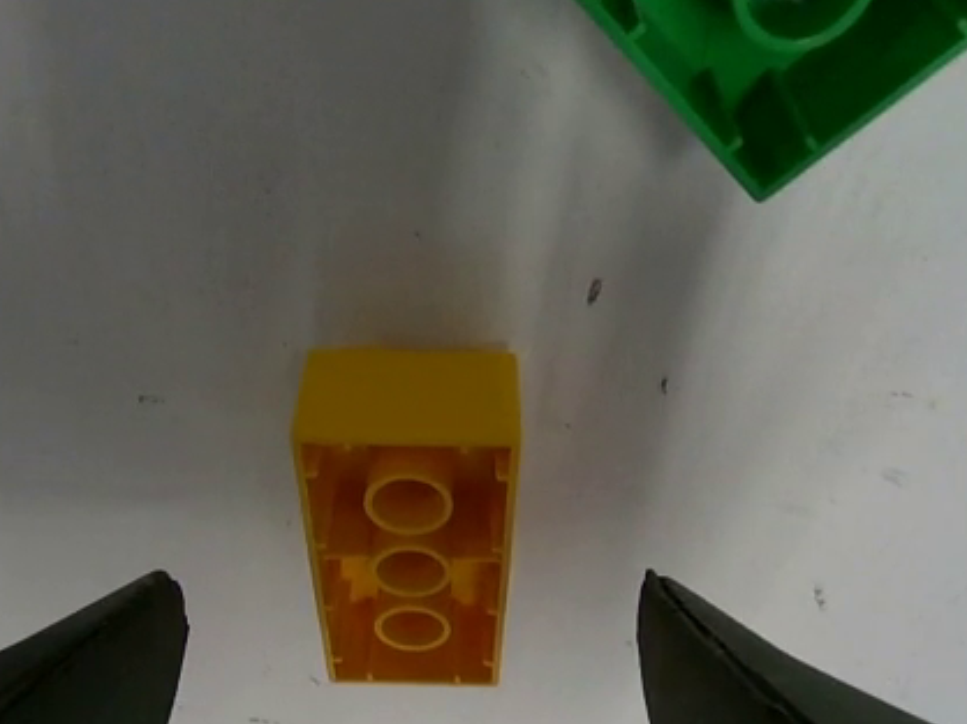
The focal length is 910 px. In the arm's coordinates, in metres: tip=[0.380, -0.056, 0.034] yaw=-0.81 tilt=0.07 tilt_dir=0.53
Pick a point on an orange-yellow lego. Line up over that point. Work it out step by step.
Orange-yellow lego: pixel (403, 436)
Where the gripper would land: (408, 579)
Offset right in the picture: about 0.001 m
Offset up in the picture: about 0.033 m
Picture right, in the arm's axes = (cos(yaw), sin(yaw)) = (cos(-0.81), sin(-0.81)) = (0.689, -0.724)
Picture up, in the arm's axes = (-sin(yaw), cos(yaw)) = (0.724, 0.689)
Move = offset right * picture right + offset up * picture up = 0.001 * (0.689, -0.724) + 0.033 * (0.724, 0.689) = (0.025, 0.022) m
Goal = tip + move = (0.380, -0.056) + (0.025, 0.022) = (0.405, -0.034) m
Length of the move = sqrt(0.025^2 + 0.022^2) = 0.033 m
Lined up to begin with (within 0.02 m)? 0.033 >= 0.02, so no
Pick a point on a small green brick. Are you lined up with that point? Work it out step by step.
Small green brick: pixel (778, 24)
Where the gripper would land: (408, 579)
Offset right in the picture: about 0.037 m
Offset up in the picture: about 0.087 m
Picture right, in the arm's axes = (cos(yaw), sin(yaw)) = (cos(-0.81), sin(-0.81)) = (0.689, -0.724)
Picture up, in the arm's axes = (-sin(yaw), cos(yaw)) = (0.724, 0.689)
Move = offset right * picture right + offset up * picture up = 0.037 * (0.689, -0.724) + 0.087 * (0.724, 0.689) = (0.088, 0.033) m
Goal = tip + move = (0.380, -0.056) + (0.088, 0.033) = (0.468, -0.023) m
Length of the move = sqrt(0.088^2 + 0.033^2) = 0.094 m
Lined up (within 0.02 m)? 0.094 >= 0.02, so no
